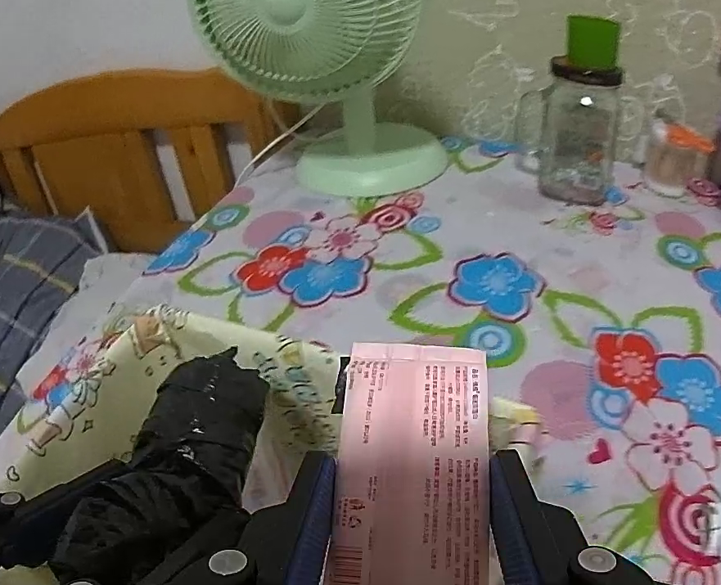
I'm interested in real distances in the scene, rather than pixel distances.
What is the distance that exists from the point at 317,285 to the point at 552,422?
215mm

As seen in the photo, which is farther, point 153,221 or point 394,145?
point 153,221

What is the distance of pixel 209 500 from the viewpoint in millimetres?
138

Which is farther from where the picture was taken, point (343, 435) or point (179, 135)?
point (179, 135)

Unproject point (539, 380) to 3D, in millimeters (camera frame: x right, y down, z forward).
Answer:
(115, 56, 307)

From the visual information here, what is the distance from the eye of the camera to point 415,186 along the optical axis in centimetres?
52.6

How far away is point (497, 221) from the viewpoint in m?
0.461

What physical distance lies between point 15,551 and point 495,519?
13.0cm

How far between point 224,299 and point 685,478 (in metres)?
0.365

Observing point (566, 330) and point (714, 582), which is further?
point (566, 330)

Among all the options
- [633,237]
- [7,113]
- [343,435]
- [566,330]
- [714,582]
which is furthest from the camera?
[7,113]

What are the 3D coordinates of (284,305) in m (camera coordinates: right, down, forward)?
(-0.060, 0.010, 0.396)

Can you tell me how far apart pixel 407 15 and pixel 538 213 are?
0.225 metres

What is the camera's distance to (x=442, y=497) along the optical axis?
0.364 ft

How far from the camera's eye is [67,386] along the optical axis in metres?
0.353

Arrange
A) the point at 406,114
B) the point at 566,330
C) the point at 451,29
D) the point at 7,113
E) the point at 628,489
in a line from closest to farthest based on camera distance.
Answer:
1. the point at 628,489
2. the point at 566,330
3. the point at 451,29
4. the point at 406,114
5. the point at 7,113

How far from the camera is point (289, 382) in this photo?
224mm

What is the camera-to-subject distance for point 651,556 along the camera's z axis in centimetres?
20.3

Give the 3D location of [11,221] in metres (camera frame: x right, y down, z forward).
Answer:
(-0.788, -0.177, 0.929)

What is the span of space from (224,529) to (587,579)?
10.0 cm

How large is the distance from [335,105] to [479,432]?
0.625 metres

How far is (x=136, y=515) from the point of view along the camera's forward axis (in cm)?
12.3

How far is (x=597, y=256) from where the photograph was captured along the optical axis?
40.4 centimetres
